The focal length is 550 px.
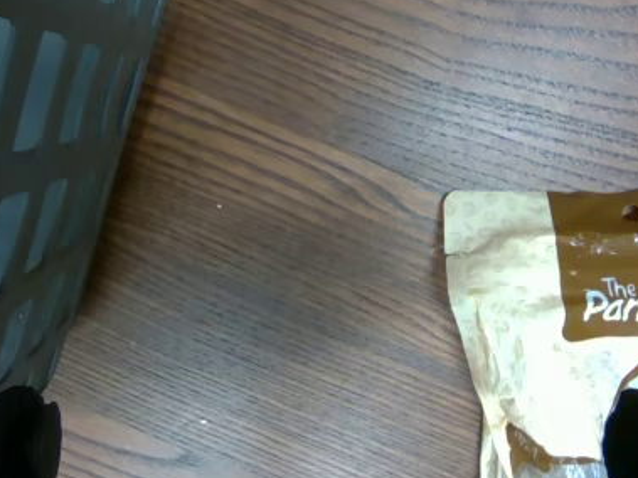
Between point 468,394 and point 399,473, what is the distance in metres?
0.052

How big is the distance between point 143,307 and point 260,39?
0.131 meters

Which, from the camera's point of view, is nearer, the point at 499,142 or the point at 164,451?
the point at 499,142

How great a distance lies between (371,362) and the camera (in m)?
0.254

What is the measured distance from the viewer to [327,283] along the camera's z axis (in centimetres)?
24.7

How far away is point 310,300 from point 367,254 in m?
0.033

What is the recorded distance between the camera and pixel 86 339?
259 millimetres

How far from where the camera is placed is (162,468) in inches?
10.69

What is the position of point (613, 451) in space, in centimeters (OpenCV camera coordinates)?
(5.0, 3.6, 9.3)

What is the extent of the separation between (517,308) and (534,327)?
0.41 inches

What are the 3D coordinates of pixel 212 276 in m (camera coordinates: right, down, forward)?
(-0.048, 0.017, 0.249)

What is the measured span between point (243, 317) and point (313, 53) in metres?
0.121

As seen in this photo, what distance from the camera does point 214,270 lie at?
0.815ft

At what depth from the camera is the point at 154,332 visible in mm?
256

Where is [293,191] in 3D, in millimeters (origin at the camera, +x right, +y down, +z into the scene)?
(-11, -21, 239)

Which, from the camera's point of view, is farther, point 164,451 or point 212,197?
point 164,451

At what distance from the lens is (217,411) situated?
263 mm

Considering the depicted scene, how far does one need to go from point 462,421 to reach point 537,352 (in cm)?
5.1

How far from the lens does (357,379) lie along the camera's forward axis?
256 mm

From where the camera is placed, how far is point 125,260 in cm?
24.9

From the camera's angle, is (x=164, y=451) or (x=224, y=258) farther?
(x=164, y=451)
